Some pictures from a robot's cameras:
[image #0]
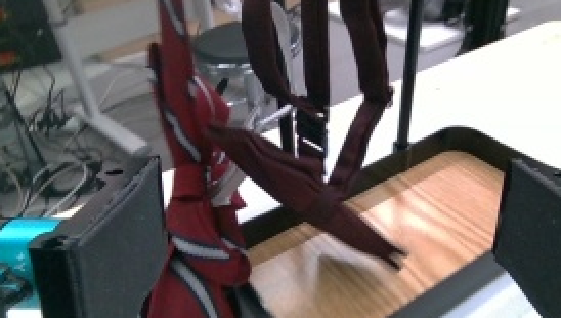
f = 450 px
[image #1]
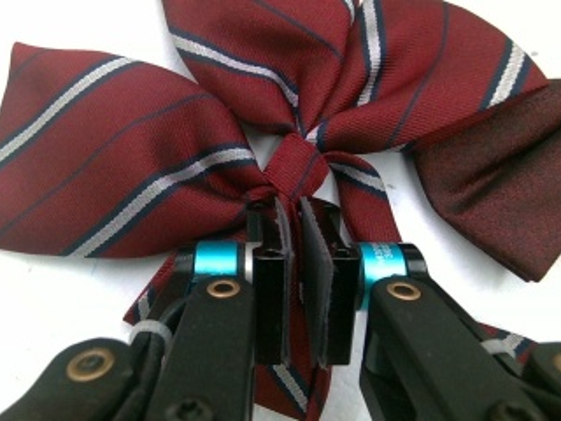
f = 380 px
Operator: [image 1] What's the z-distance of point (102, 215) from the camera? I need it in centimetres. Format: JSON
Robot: {"result_cm": 8.8}
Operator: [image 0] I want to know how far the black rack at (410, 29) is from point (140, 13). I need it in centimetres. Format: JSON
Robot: {"result_cm": 165.9}
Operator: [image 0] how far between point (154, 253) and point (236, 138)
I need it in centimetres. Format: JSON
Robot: {"result_cm": 9.1}
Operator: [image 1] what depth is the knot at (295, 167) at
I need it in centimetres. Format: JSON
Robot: {"result_cm": 9.4}
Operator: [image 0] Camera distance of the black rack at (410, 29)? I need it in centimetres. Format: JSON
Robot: {"result_cm": 25.8}
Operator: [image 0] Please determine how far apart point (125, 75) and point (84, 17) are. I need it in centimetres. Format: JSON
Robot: {"result_cm": 65.0}
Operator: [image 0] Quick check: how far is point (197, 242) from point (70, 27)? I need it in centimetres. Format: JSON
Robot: {"result_cm": 163.1}
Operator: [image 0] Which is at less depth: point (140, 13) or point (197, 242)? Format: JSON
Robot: {"result": "point (197, 242)"}
